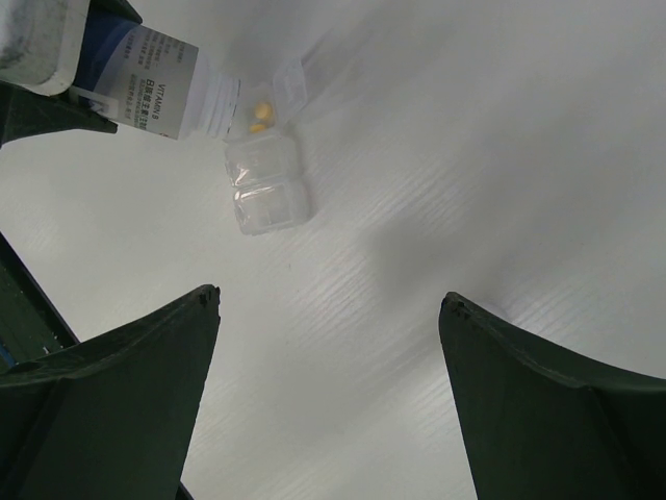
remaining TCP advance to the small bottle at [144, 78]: 10.4 centimeters
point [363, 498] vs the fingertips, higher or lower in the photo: lower
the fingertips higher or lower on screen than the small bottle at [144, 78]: lower
